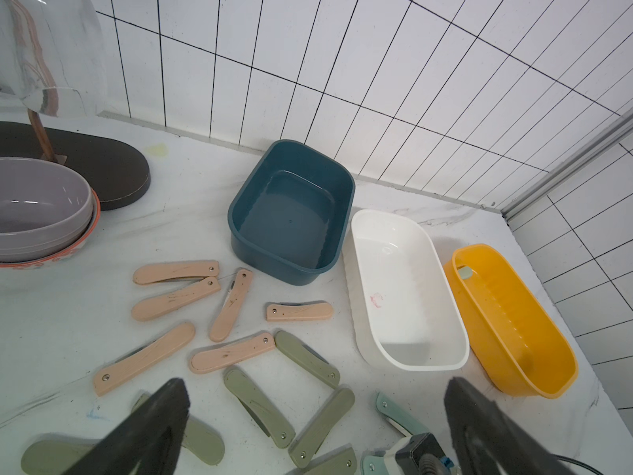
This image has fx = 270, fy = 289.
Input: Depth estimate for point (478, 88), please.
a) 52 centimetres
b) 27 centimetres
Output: a
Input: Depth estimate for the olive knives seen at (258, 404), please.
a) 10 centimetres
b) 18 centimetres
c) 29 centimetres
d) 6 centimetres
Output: c
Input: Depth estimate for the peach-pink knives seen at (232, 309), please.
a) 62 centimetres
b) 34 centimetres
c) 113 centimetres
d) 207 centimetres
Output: b
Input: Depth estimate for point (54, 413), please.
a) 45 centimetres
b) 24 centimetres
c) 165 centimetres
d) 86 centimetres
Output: b
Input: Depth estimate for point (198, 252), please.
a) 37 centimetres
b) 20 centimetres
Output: a
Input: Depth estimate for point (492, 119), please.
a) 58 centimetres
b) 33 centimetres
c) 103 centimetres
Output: a
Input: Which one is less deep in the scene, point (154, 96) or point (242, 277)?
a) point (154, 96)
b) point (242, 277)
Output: b
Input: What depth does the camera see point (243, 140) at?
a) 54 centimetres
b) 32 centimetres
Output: a
